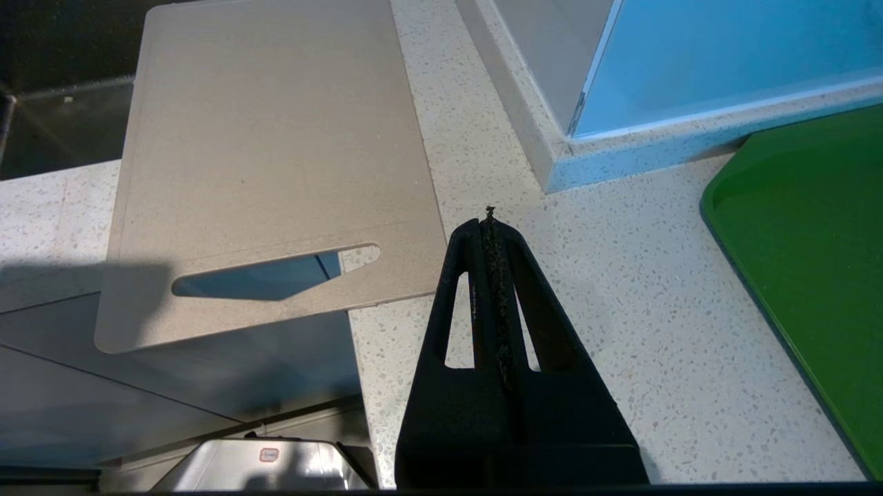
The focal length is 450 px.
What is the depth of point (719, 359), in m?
0.299
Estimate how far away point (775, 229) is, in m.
0.345
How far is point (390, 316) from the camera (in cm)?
31.4
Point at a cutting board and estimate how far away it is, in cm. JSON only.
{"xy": [269, 158], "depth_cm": 37.5}
